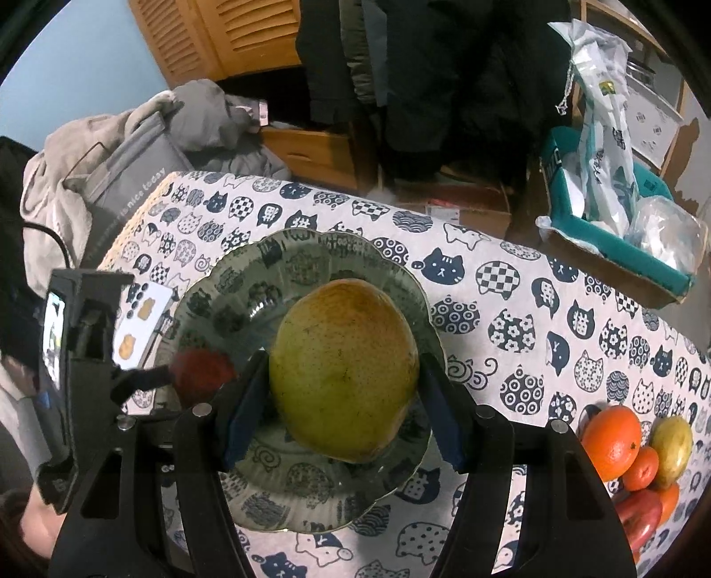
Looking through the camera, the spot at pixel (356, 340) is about 9.0 centimetres away.
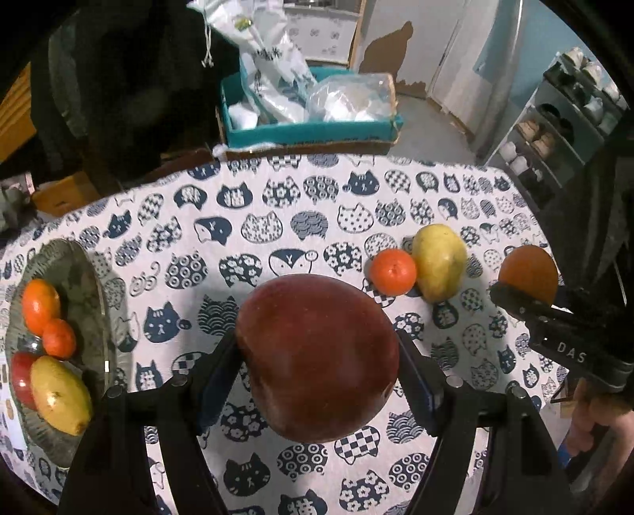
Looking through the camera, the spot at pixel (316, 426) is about 6.7 centimetres away.
